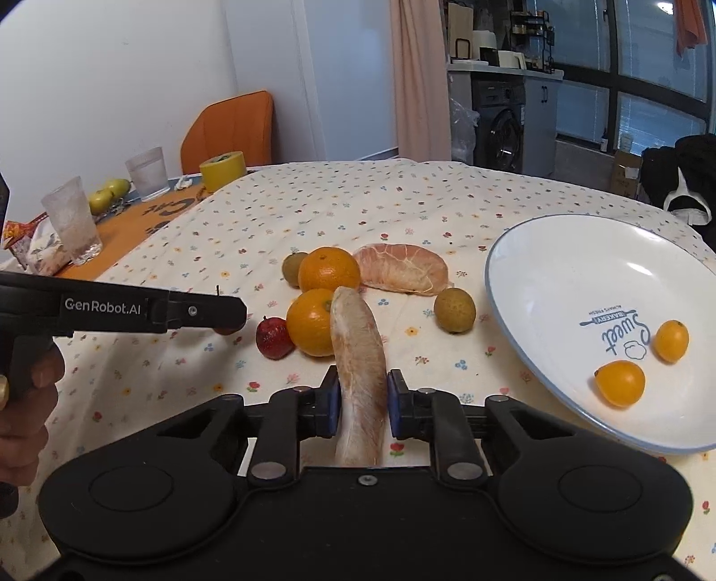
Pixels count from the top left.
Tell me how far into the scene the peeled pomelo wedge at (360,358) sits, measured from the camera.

Approximately 12.2 centimeters.

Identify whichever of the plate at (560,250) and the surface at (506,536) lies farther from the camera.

The plate at (560,250).

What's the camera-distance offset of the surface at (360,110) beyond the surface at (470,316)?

Approximately 78.1 centimeters.

